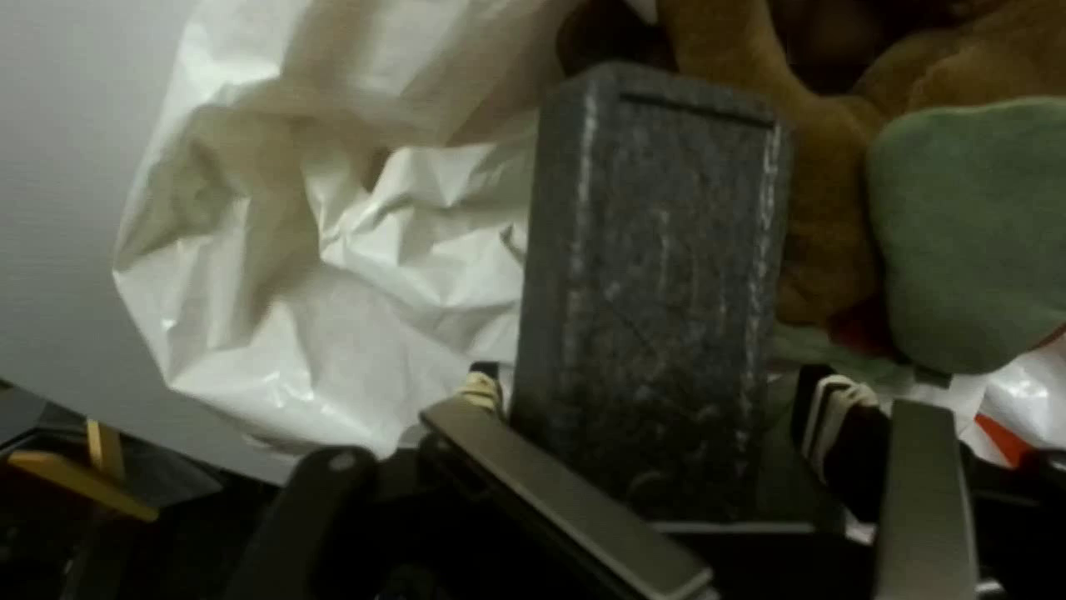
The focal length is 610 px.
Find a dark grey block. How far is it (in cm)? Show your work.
Pixel: (649, 276)
Edge pixels: (524, 280), (773, 304)
Apparent span = sqrt((773 - 524)^2 + (304 - 280)^2) = 250 px
Real span ≈ 5.4 cm
Distance from the camera = focal length * real span / apparent span = 610 * 5.4 / 250 = 13.2 cm
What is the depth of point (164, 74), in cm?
18.7
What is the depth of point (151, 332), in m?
0.164
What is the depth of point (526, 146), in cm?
15.2
